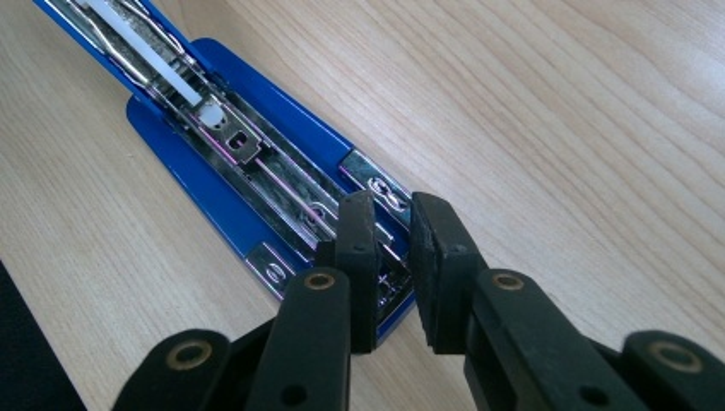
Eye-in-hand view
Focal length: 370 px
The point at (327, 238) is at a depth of 11.3 centimetres.
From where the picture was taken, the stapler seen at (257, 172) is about 13.5 centimetres away.
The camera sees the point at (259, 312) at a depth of 13.2 centimetres.
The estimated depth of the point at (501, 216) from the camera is 13.4 centimetres.
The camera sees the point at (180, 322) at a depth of 13.3 centimetres.
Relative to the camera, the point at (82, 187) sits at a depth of 15.0 centimetres.
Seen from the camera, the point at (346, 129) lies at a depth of 14.7 centimetres.
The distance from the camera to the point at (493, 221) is 13.4 centimetres.
